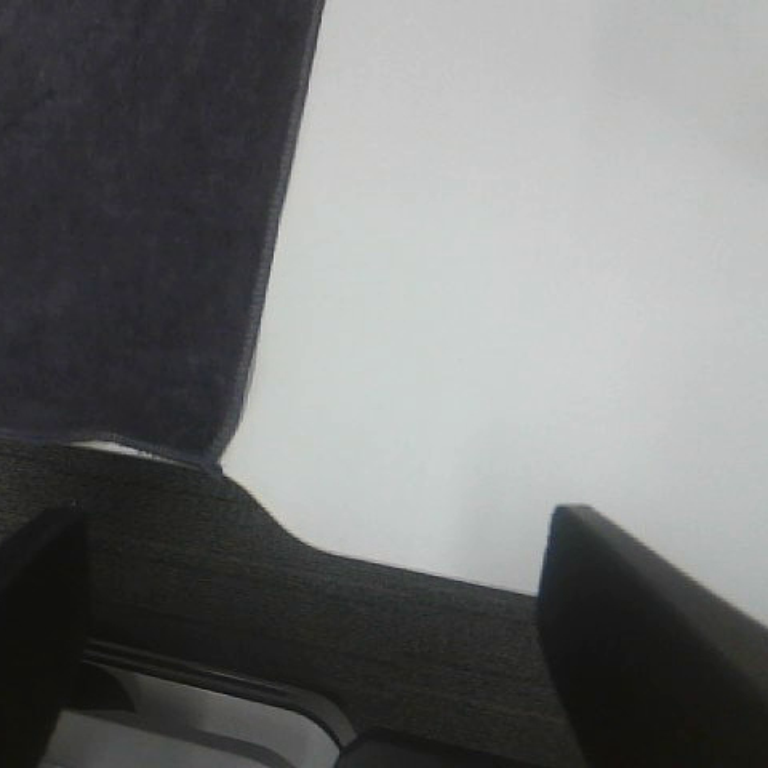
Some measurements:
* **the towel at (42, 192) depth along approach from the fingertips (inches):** 11.6
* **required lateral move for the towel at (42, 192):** left
